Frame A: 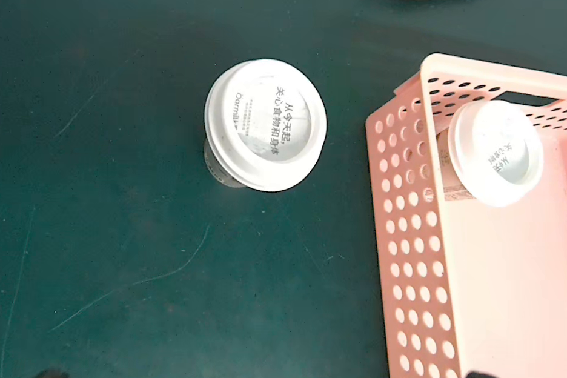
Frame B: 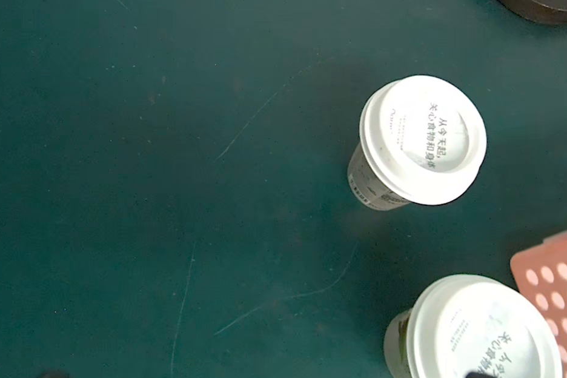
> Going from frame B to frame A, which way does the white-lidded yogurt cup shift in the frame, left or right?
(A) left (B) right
(A)
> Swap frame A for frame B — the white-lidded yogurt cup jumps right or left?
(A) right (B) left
(A)
